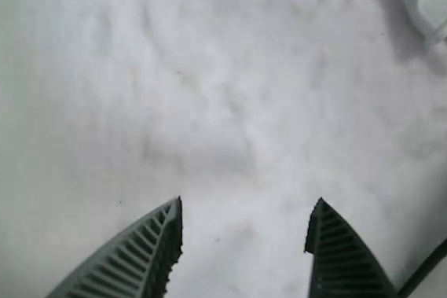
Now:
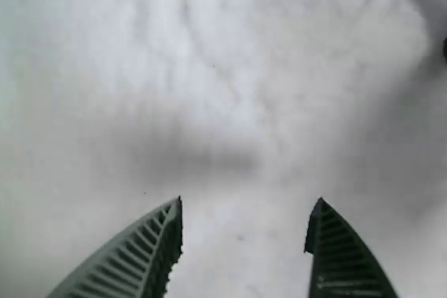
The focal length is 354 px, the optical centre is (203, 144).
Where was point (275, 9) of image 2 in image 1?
[233, 13]
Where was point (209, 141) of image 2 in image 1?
[180, 147]
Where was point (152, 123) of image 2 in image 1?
[123, 133]
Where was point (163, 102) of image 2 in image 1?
[132, 112]
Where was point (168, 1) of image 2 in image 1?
[128, 12]
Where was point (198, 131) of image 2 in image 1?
[168, 139]
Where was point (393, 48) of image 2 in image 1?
[352, 42]
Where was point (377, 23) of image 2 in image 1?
[334, 19]
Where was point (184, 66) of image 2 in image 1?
[149, 75]
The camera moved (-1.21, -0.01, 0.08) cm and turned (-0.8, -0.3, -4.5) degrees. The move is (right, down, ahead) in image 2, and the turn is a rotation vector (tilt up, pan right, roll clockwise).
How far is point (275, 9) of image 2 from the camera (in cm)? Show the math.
Same point in image 1: (233, 13)
Lens distortion: small
With the camera's turn undone = (233, 13) rotated by (0.8, 0.3, 4.5) degrees = (245, 10)
Disparity in x = 245 - 275 = -30 px
Pixels from centre = 245 - 203 = 42 px
Depth = (focal length * move right - pixels from centre * move ahead) / disparity = (354 * (-1.21) - 42 * 0.08) / (-30) = (-428.34 - 3.36) / (-30) = -431.7 / (-30) = 14.4 cm
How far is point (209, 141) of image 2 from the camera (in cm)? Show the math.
Same point in image 1: (180, 147)
Lens distortion: small
With the camera's turn undone = (180, 147) rotated by (0.8, 0.3, 4.5) degrees = (182, 140)
Disparity in x = 182 - 209 = -27 px
Pixels from centre = 182 - 203 = -21 px
Depth = (focal length * move right - pixels from centre * move ahead) / disparity = (354 * (-1.21) - (-21) * 0.08) / (-27) = (-428.34 - (-1.68)) / (-27) = -426.66 / (-27) = 15.8 cm
